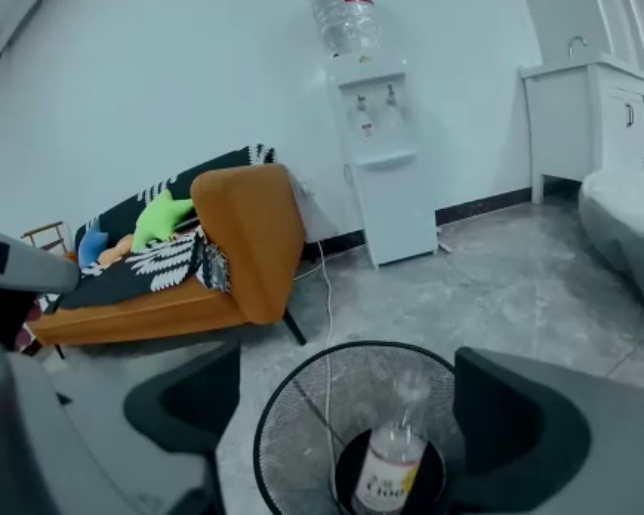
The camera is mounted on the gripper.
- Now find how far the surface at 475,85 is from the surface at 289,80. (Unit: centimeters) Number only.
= 92.0
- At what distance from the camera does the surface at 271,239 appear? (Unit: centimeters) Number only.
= 62.0
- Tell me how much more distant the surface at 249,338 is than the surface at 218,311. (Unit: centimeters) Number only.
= 21.5
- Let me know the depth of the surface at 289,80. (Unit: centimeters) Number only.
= 81.5
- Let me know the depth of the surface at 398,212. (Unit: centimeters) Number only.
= 80.4
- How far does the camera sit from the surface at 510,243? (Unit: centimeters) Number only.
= 74.9
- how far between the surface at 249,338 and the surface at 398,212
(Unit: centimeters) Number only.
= 71.7
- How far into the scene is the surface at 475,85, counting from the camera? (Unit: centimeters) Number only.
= 76.4
